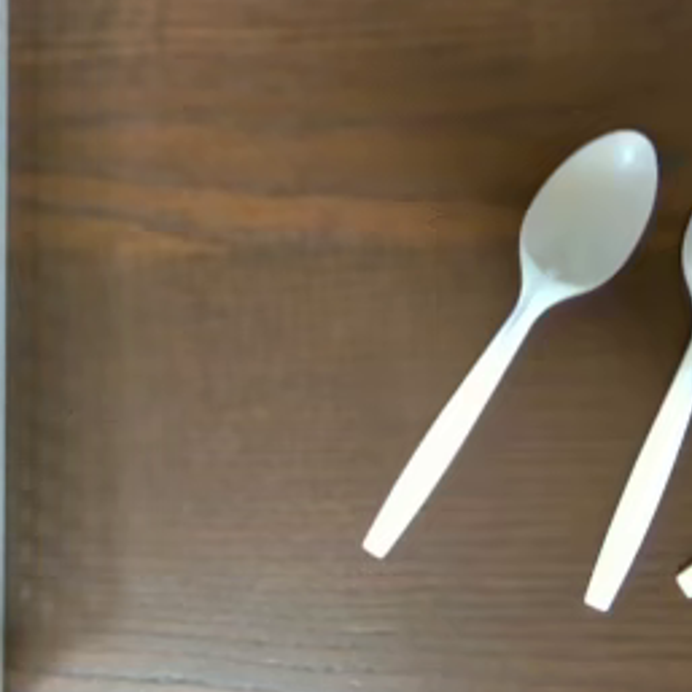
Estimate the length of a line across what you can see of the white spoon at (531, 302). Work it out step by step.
True span ≈ 16.9 cm
Edge pixels: (366, 550), (642, 136)
Span in pixels = √((642 − 366)² + (550 − 136)²) = 498 px
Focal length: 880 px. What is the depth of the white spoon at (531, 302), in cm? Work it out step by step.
Distance from the camera = focal length × true span / span in pixels = 880 × 16.9 / 498 = 29.9 cm
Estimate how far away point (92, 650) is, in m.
0.302
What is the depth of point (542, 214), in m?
0.301
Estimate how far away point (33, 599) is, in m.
0.306
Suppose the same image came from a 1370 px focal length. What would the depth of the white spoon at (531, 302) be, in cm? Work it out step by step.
Distance from the camera = focal length × true span / span in pixels = 1370 × 16.9 / 498 = 46.5 cm
